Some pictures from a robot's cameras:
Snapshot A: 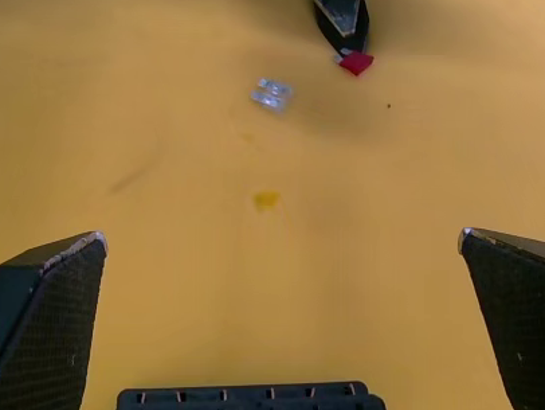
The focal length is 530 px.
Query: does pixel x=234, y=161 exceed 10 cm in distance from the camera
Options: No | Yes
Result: Yes
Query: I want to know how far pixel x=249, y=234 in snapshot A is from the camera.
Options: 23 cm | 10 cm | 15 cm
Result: 23 cm
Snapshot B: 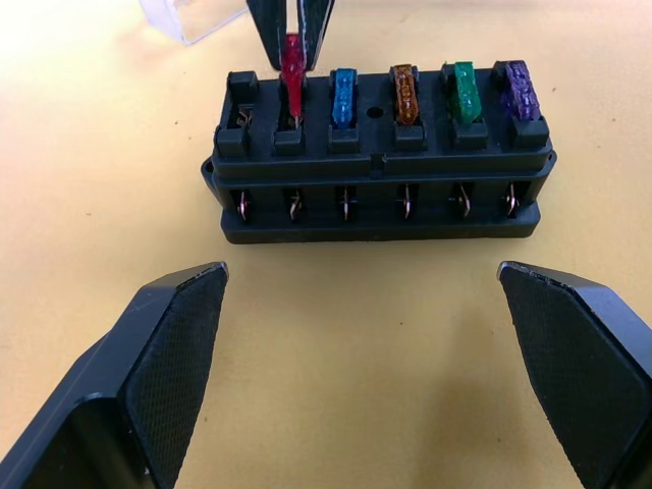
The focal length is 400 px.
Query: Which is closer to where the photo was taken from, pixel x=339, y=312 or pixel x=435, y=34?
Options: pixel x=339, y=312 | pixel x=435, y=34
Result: pixel x=339, y=312
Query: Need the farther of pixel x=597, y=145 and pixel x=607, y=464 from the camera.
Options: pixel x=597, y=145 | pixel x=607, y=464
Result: pixel x=597, y=145
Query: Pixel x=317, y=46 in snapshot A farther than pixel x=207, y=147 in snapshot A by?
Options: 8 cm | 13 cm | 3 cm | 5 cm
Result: 5 cm
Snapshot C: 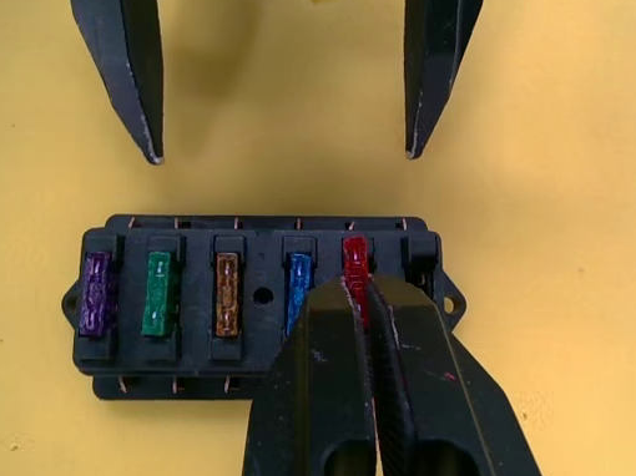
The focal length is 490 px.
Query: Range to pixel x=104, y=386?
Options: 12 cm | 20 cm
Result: 12 cm
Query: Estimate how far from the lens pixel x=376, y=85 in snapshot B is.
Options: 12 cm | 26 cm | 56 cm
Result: 12 cm
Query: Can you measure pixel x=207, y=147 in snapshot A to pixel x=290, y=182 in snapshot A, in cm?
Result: 4 cm.
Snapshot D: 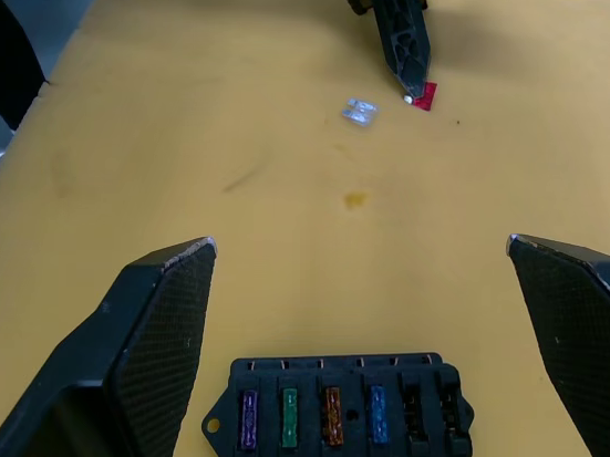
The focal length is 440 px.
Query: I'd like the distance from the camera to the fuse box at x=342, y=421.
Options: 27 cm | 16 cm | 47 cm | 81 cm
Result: 16 cm
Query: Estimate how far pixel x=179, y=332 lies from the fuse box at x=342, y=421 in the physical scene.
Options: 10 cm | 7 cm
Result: 10 cm
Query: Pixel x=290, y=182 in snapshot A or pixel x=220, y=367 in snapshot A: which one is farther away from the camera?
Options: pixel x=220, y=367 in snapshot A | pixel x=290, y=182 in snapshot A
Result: pixel x=290, y=182 in snapshot A
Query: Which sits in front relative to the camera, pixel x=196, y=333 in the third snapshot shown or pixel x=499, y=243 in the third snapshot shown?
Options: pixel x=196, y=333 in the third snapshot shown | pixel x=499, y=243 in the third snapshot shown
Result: pixel x=196, y=333 in the third snapshot shown
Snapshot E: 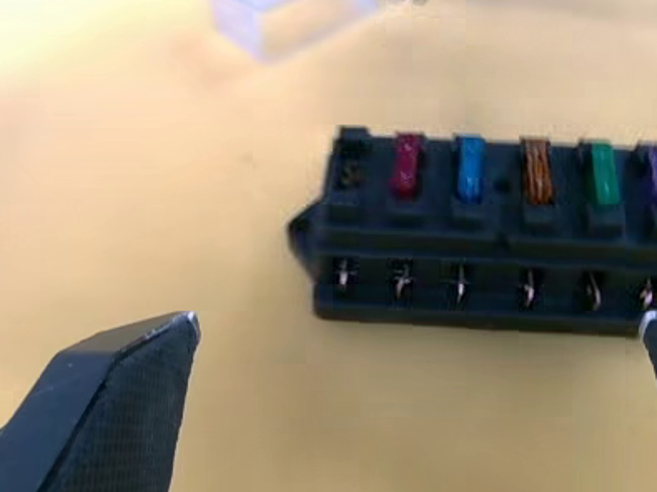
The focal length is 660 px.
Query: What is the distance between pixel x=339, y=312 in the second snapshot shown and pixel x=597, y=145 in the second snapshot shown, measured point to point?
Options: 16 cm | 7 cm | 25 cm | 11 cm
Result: 11 cm
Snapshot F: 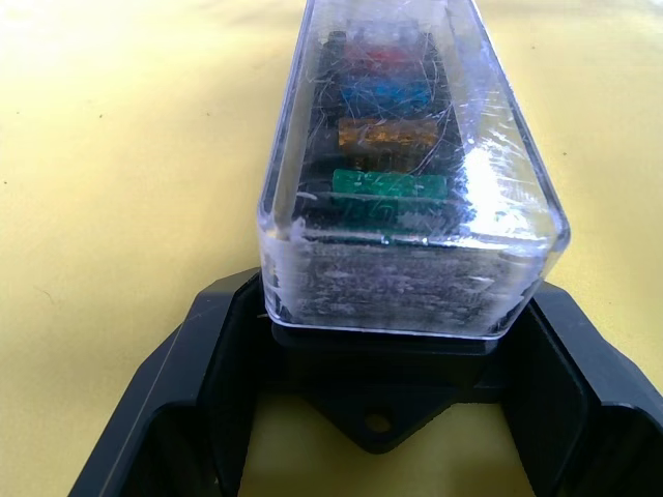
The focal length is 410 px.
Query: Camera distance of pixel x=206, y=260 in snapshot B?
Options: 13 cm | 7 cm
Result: 13 cm
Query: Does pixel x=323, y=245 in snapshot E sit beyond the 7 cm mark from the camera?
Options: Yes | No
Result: Yes
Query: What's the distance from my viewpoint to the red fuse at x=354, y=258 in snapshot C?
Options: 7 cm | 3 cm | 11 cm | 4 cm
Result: 11 cm
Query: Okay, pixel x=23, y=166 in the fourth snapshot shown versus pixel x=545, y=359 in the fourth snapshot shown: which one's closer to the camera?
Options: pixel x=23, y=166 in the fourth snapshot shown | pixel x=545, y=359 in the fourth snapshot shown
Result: pixel x=545, y=359 in the fourth snapshot shown
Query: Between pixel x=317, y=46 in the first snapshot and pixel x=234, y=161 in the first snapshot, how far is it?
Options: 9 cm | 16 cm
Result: 9 cm
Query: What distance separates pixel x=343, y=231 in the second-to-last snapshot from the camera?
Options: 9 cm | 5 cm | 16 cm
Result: 16 cm
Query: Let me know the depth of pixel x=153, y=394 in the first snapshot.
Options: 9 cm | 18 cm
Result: 18 cm
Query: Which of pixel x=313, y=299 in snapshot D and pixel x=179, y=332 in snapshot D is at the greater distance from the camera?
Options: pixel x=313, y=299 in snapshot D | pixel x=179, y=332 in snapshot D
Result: pixel x=313, y=299 in snapshot D
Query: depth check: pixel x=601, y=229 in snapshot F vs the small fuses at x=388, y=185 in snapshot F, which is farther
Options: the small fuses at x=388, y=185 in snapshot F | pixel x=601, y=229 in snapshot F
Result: pixel x=601, y=229 in snapshot F
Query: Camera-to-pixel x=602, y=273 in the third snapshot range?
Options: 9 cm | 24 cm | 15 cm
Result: 15 cm
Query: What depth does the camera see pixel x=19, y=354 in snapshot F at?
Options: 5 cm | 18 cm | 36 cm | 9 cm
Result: 9 cm
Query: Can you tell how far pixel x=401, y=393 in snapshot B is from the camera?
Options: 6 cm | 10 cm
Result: 10 cm
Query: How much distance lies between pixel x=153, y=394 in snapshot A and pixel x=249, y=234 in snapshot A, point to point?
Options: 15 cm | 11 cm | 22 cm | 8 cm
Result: 8 cm
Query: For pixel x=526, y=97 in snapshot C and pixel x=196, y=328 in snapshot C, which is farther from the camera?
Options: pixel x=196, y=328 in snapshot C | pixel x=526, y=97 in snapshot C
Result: pixel x=526, y=97 in snapshot C
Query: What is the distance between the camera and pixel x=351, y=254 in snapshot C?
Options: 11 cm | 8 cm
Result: 11 cm
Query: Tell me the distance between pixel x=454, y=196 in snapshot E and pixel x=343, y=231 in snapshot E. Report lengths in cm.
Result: 3 cm.
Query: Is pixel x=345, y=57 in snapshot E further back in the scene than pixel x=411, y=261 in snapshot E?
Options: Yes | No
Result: Yes
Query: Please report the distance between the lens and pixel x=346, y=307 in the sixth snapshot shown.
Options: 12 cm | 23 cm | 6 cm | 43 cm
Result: 6 cm
